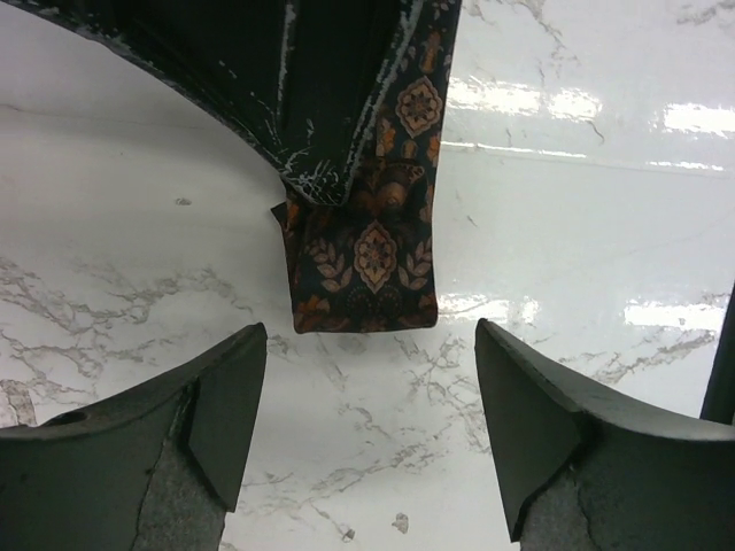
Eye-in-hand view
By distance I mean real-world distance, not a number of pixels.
The estimated distance from the spot at x=427, y=21 to the spot at x=588, y=270 is 11.8 cm.
The distance between the lens and the spot at x=588, y=270 is 19.1 cm.
As the crow flies, the spot at x=225, y=235 to the spot at x=40, y=238 is 6.7 cm.
Relative to the camera, the spot at x=601, y=293 sits at a depth of 19.4 cm.
The distance from the camera to the spot at x=194, y=304 is 17.6 cm.
In this image, the depth of the spot at x=427, y=21 is roughly 15.8 cm.
The picture puts the spot at x=40, y=238 at a depth of 16.5 cm.
